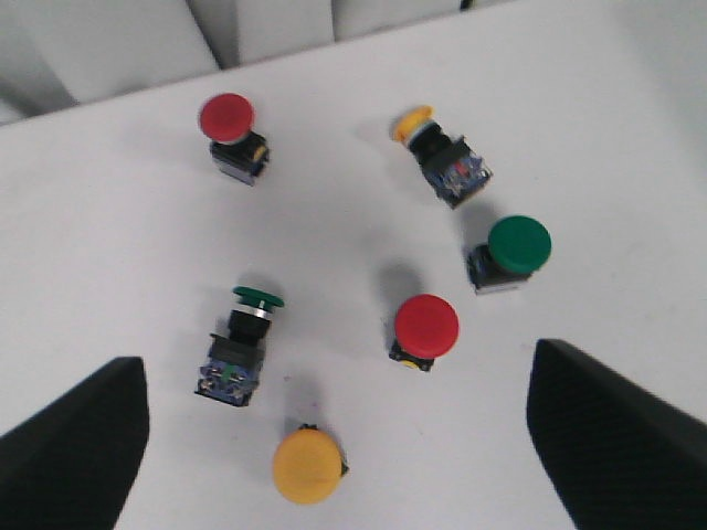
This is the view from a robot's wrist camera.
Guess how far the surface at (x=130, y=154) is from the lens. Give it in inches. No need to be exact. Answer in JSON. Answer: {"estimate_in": 18}
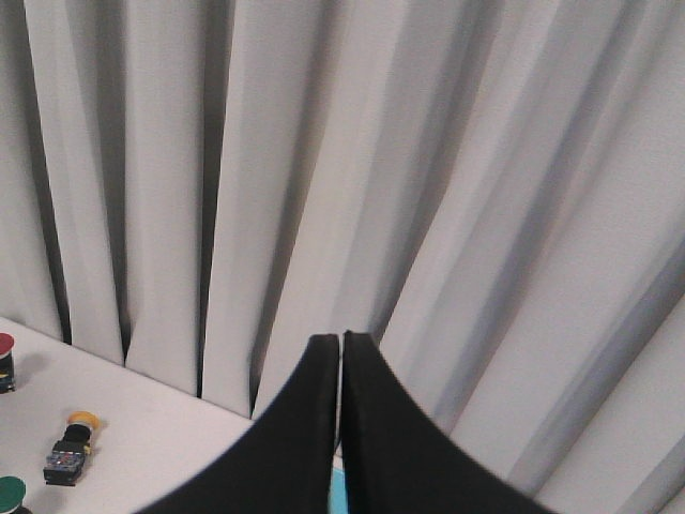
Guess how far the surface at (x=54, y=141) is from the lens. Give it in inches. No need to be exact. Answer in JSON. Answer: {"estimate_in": 23}
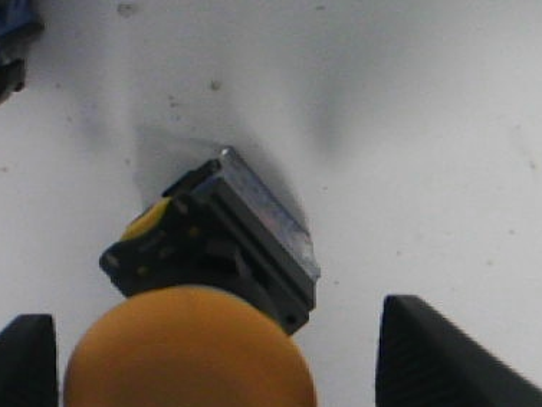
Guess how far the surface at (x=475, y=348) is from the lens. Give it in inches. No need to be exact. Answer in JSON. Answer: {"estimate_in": 4}
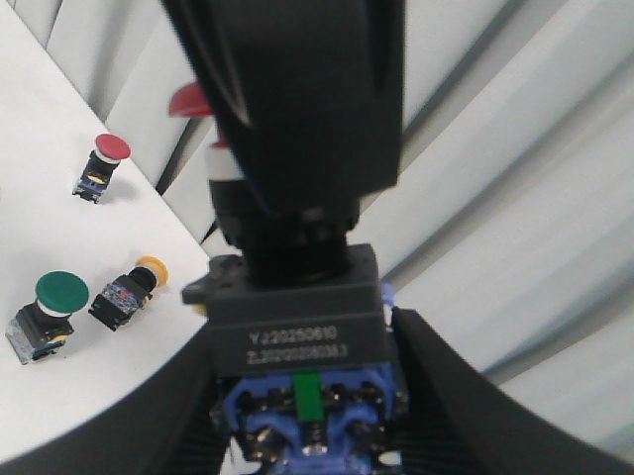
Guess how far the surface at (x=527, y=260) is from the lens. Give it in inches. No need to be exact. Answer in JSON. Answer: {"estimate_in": 17}
